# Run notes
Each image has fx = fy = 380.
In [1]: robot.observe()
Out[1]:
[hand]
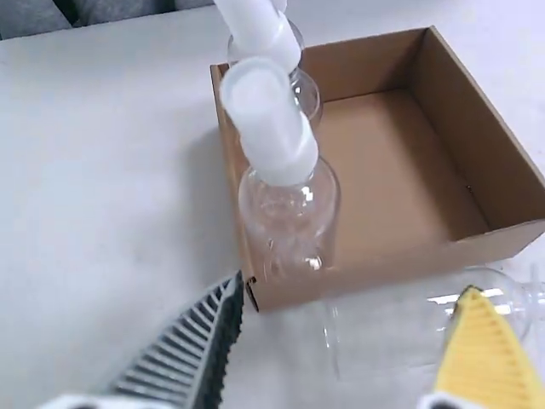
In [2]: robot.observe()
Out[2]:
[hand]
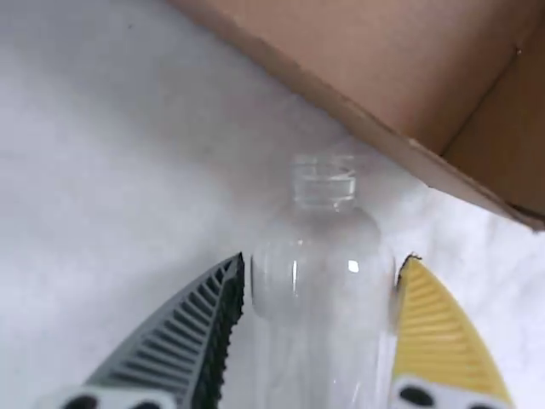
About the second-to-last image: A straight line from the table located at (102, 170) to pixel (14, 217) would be 2.5 inches long.
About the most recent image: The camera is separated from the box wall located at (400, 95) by 5.0 inches.
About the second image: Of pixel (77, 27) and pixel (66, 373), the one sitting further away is pixel (66, 373).
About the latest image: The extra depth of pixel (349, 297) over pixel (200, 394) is 1.1 inches.
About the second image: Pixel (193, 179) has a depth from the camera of 5.0 inches.
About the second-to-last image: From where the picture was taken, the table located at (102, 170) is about 10.4 inches away.
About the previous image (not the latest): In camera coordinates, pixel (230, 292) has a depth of 4.4 inches.
